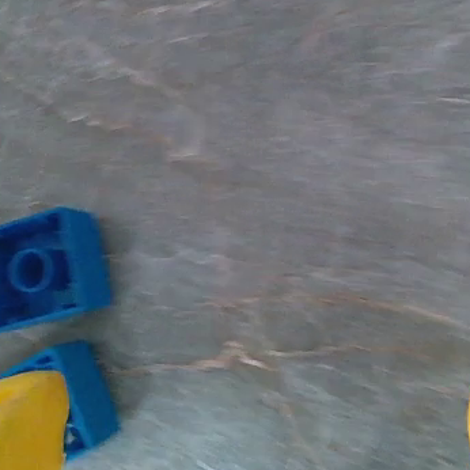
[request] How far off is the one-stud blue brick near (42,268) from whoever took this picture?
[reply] 166 mm
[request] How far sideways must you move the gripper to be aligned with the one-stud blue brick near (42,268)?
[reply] Left by 71 mm
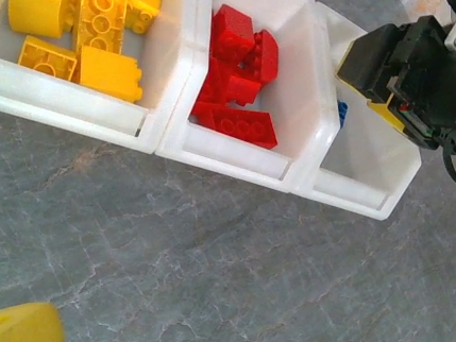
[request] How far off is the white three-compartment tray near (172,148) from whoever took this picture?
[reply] 287 mm
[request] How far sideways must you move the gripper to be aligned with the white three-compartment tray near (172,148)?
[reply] Left by 62 mm
